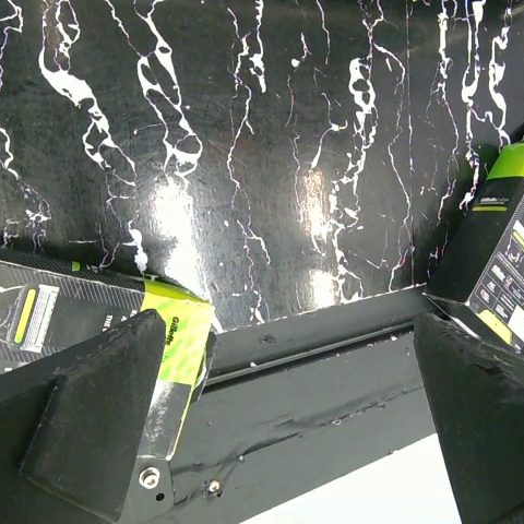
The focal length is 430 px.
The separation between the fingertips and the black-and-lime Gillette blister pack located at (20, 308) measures 15 centimetres.
